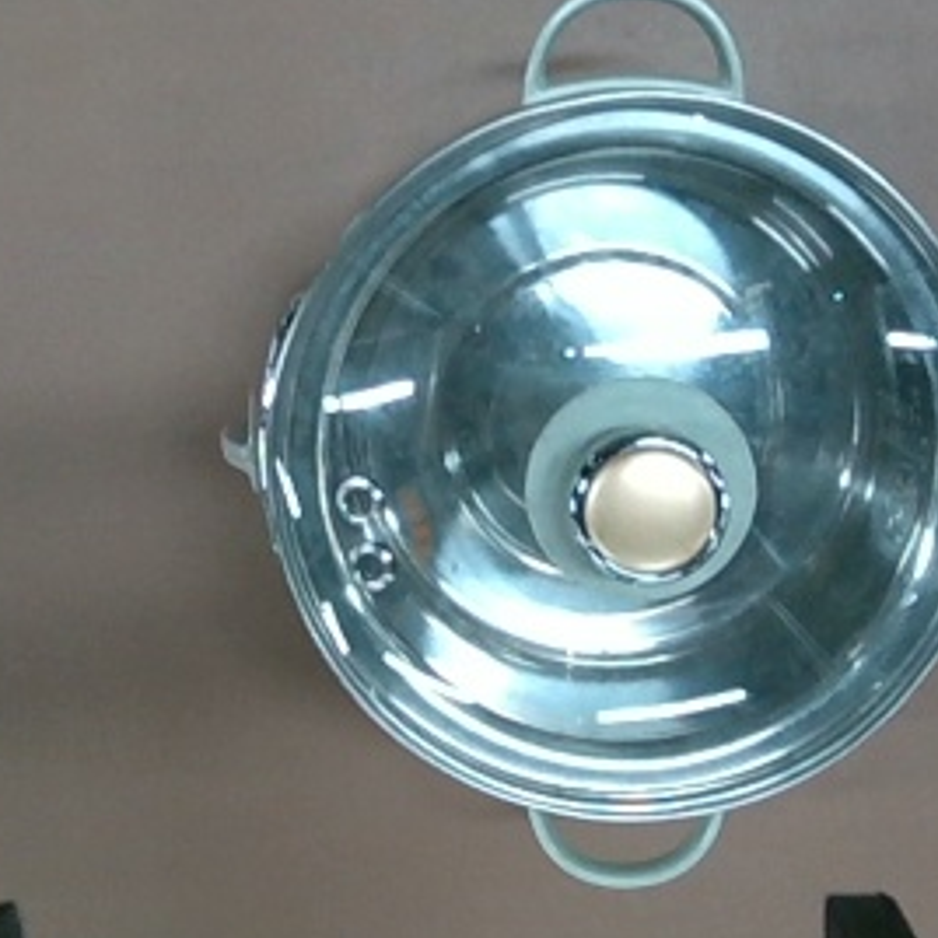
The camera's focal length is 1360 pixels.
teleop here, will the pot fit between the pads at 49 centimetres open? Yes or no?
yes
